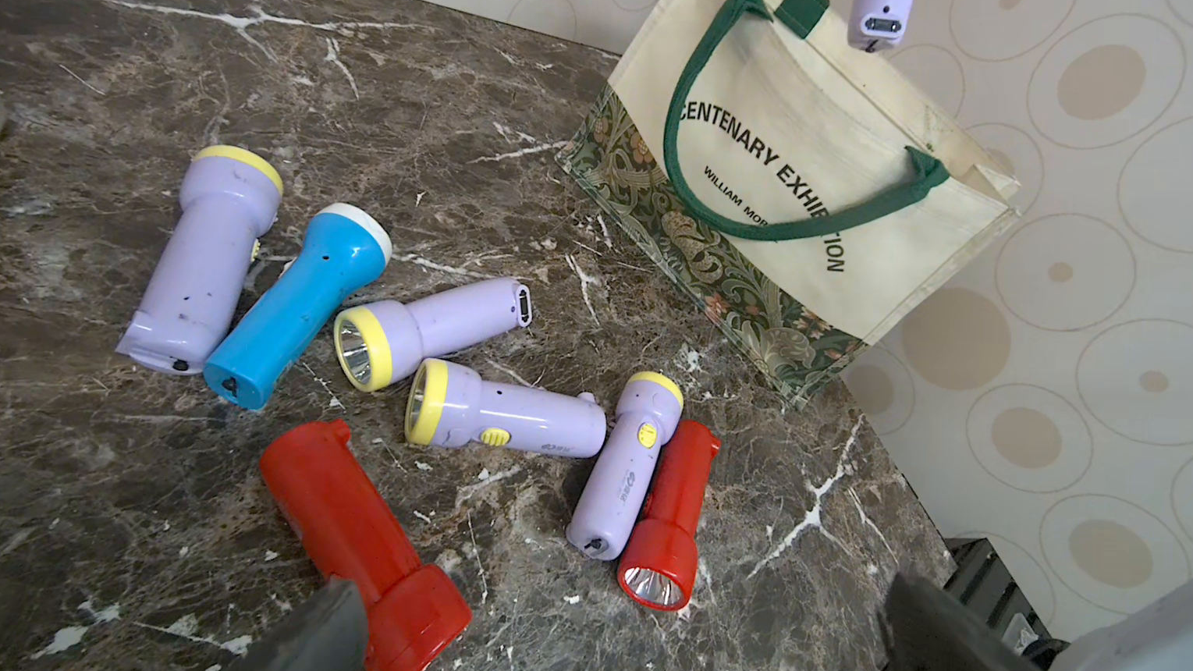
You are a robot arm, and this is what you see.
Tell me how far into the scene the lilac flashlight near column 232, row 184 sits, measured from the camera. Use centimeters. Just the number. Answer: 28.9
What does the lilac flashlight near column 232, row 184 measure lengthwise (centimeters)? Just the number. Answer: 12.2
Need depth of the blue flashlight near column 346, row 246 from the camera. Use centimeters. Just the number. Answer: 30.5
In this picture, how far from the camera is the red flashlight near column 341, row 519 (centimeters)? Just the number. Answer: 24.0
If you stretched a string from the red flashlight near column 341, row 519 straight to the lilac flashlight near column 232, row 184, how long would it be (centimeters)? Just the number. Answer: 18.4
